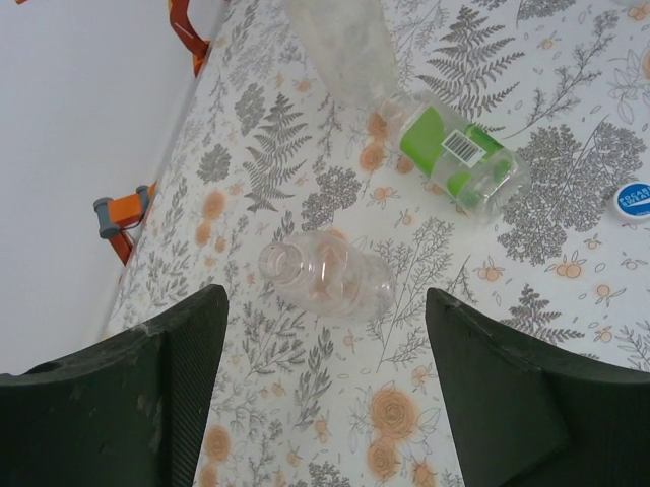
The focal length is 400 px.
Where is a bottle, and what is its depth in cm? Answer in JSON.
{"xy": [481, 175], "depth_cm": 30.5}
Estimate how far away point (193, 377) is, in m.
0.115
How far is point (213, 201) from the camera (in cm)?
53.5
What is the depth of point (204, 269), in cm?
52.0
